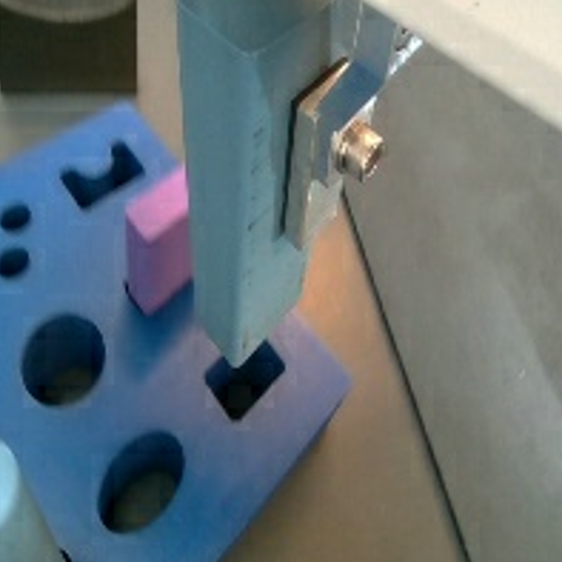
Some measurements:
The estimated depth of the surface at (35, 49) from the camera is 14 inches.
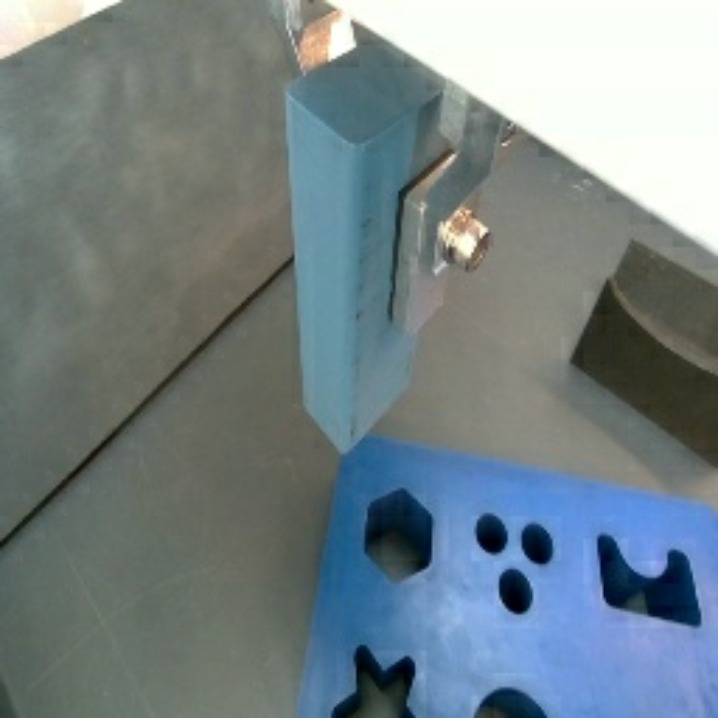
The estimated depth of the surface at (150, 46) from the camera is 14 inches.
